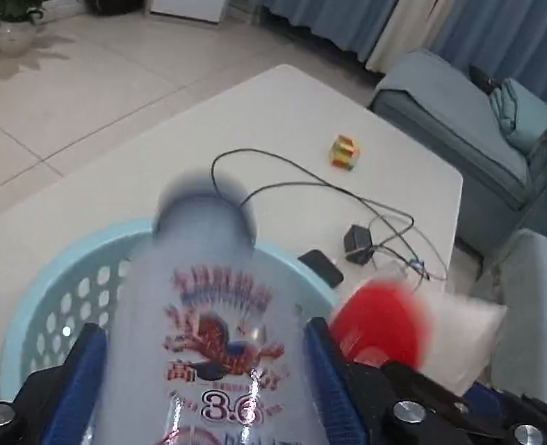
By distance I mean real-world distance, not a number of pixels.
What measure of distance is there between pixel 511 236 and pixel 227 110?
105.2 cm

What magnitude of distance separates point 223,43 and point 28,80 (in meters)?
1.163

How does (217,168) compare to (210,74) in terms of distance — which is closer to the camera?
(217,168)

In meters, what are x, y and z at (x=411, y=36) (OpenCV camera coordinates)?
(0.838, -1.067, 2.248)

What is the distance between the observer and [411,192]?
40.77 inches

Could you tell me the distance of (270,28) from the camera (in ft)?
8.843

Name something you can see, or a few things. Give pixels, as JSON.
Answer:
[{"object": "printed milk bottle", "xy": [221, 425]}]

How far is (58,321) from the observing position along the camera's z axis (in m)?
0.280

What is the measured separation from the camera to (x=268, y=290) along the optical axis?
0.449 feet

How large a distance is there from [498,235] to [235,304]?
165.0 centimetres

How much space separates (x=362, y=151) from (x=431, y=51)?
159.6 cm

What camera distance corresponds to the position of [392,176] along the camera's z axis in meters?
1.052

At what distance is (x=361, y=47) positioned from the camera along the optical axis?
95.89 inches

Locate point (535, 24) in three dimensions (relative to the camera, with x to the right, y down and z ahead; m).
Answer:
(1.506, -1.073, 1.875)

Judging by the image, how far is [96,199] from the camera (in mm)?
649

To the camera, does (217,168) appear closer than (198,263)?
No

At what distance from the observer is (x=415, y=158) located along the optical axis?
117.0cm

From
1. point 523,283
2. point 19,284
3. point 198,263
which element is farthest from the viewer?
point 523,283
